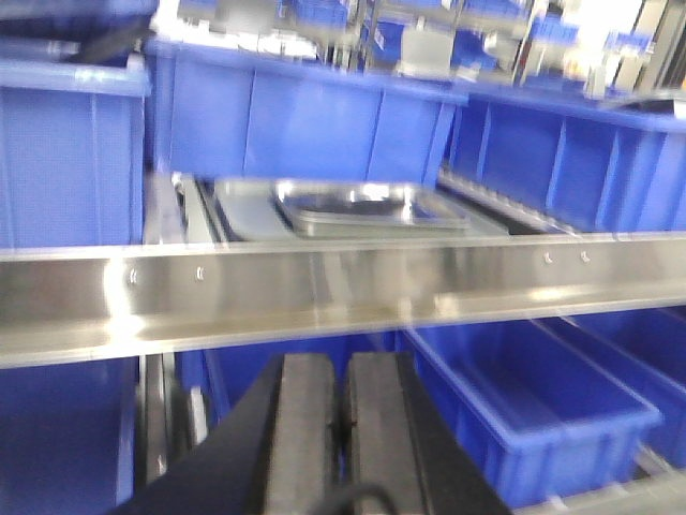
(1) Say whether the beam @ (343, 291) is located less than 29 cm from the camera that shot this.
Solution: no
